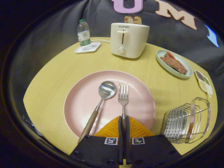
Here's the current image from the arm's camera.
1. What's the camera depth reading for the fork located at x=123, y=95?
about 181 millimetres
2. How much is the distance from the spot at pixel x=171, y=64 to the fork located at x=123, y=95?
about 233 millimetres
3. How far would I have to move to get from the plate located at x=83, y=103 to the spot at pixel x=81, y=97 in a straight line?
about 17 millimetres
